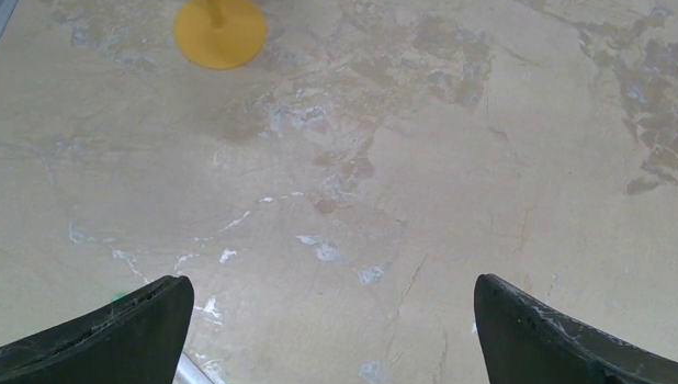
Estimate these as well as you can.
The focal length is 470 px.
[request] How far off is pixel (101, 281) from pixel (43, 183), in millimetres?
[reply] 86
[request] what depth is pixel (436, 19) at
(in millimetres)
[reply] 423
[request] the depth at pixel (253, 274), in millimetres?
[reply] 344
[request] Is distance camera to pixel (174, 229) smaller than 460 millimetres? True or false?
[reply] True.
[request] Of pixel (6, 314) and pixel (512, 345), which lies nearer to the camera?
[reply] pixel (512, 345)
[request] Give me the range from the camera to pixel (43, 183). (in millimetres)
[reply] 349
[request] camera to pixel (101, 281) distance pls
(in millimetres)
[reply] 333
